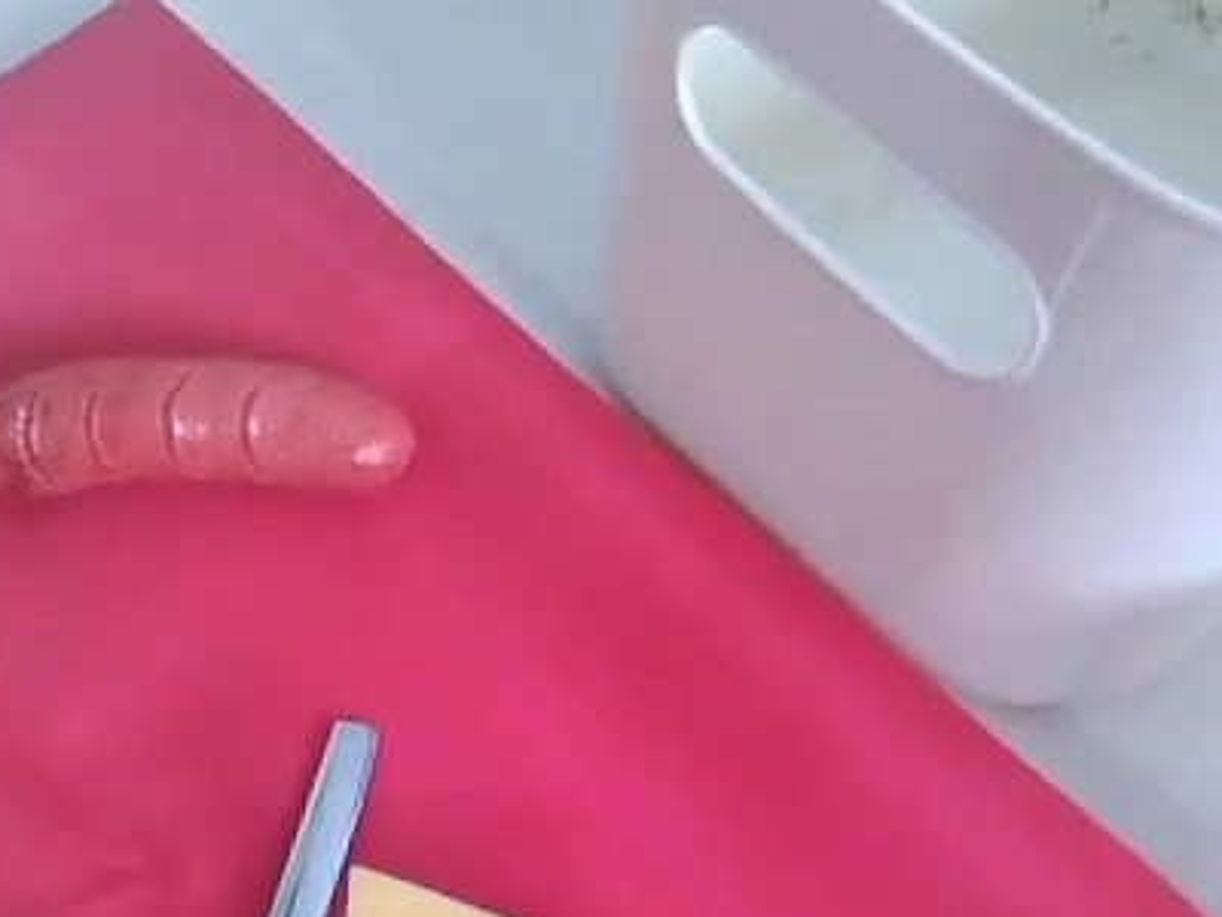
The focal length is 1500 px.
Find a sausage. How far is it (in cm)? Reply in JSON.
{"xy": [102, 423], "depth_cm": 30.7}
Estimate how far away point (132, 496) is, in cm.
32.0
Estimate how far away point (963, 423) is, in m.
0.25
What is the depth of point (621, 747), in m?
0.29
